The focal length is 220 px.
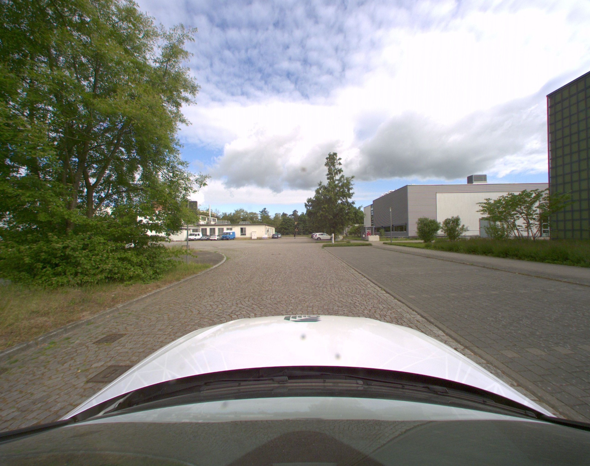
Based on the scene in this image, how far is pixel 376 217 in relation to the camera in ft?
164

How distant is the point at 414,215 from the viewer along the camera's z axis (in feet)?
114

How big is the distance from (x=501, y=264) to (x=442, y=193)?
31347 mm

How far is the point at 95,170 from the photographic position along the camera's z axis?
5.84m

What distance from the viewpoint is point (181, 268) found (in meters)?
8.89

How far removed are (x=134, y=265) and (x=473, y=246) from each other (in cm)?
1618

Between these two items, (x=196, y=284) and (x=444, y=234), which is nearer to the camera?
(x=196, y=284)

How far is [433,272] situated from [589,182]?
14089 millimetres

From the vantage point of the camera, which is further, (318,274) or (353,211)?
(353,211)

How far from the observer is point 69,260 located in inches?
220

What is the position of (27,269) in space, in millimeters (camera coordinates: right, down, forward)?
(-6377, 884, 5183)

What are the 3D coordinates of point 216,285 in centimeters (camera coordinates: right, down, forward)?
(-252, 161, 670)

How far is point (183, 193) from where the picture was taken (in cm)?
630

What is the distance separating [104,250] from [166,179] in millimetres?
2330

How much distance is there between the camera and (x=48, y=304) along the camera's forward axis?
4.15 metres

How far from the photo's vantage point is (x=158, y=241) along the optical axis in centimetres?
856

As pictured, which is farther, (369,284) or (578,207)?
(578,207)

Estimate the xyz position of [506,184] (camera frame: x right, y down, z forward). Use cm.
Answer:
(3271, -726, 3478)

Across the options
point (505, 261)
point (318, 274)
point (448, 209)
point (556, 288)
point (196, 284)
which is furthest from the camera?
point (448, 209)

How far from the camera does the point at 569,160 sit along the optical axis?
1387cm

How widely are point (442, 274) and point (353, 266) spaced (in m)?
3.38

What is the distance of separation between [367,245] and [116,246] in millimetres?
20906

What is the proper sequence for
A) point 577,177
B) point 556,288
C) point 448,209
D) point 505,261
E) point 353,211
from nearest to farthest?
point 556,288
point 505,261
point 577,177
point 353,211
point 448,209
